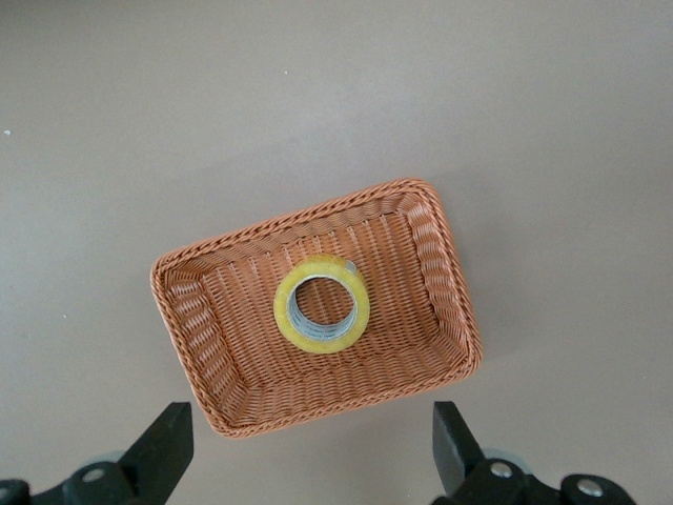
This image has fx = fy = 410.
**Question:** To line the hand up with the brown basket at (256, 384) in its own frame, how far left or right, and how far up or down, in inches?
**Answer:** left by 4.0 inches, down by 5.6 inches

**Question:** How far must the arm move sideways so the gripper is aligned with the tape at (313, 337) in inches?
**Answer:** left by 0.8 inches

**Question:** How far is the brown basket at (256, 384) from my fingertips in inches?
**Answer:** ~16.2 inches

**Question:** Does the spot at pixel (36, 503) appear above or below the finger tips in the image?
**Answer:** below

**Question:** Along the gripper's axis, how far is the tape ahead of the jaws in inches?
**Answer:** ~12.4 inches

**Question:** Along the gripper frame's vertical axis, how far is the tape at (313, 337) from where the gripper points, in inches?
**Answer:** down by 2.4 inches

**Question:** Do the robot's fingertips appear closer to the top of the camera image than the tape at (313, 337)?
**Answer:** no

